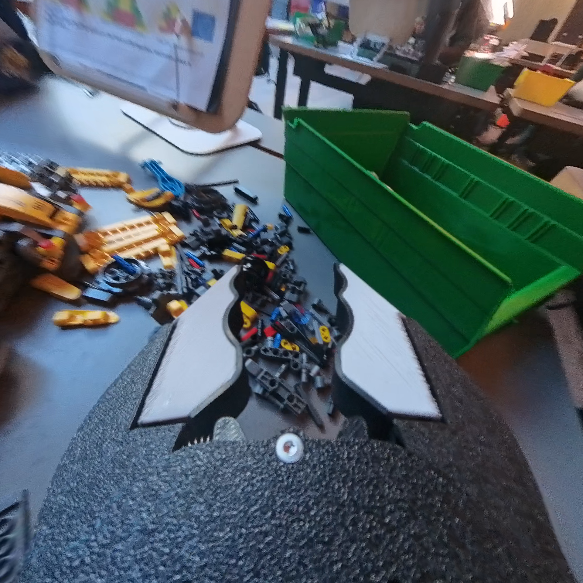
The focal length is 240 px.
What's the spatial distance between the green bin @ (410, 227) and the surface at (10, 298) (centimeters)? Approximately 31.0 centimeters.
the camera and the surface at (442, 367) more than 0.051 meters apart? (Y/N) Y.
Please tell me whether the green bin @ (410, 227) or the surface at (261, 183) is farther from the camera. The surface at (261, 183).
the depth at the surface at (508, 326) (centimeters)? Approximately 25.8 centimeters.
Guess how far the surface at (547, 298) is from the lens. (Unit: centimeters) Approximately 23.6 centimeters.
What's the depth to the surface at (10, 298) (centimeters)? Approximately 18.9 centimeters.
